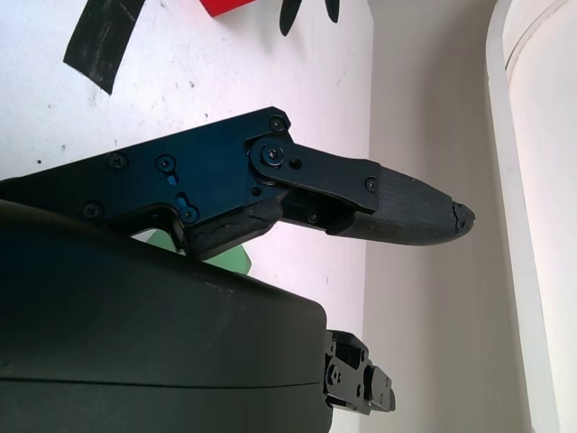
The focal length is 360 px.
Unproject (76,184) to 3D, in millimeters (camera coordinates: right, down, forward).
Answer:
(-44, -7, 70)

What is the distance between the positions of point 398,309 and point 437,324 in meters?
0.081

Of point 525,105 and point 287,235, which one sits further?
point 525,105

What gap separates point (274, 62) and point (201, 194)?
14.95 inches

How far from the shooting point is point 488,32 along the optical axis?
0.878 m

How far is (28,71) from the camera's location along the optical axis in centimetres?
16.7

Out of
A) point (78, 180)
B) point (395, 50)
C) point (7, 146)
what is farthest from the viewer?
point (395, 50)

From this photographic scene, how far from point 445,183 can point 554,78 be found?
42.9 cm

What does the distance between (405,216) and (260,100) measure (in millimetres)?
319

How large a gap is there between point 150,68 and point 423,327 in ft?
2.228

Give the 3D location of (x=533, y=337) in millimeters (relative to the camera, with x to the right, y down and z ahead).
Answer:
(361, 183, 534)

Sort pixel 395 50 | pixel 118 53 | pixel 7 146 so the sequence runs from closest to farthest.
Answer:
pixel 7 146 → pixel 118 53 → pixel 395 50

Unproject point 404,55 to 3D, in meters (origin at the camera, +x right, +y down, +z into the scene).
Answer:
(0.312, -0.467, 1.015)

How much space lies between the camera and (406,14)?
1.050m

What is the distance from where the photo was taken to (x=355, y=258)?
0.667 metres

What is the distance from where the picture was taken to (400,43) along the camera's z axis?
40.53 inches

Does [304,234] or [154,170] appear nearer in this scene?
[154,170]

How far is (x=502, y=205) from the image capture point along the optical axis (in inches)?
25.85

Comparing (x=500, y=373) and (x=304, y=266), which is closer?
(x=304, y=266)

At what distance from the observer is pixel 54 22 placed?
0.181 metres

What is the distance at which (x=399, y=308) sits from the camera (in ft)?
2.445

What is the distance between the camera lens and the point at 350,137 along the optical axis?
2.286 ft

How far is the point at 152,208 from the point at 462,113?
0.987m
